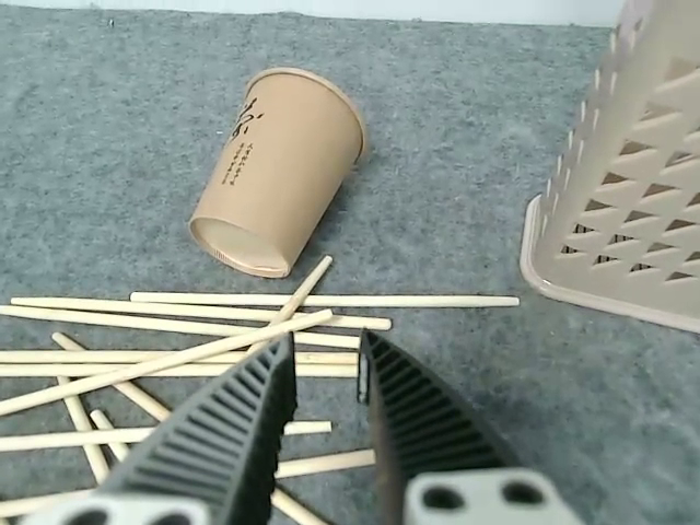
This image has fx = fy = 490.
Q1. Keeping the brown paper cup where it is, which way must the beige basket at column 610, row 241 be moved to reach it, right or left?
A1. left

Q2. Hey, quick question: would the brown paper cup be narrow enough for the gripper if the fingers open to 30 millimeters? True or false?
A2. False.

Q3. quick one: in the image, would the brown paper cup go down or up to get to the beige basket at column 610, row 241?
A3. down

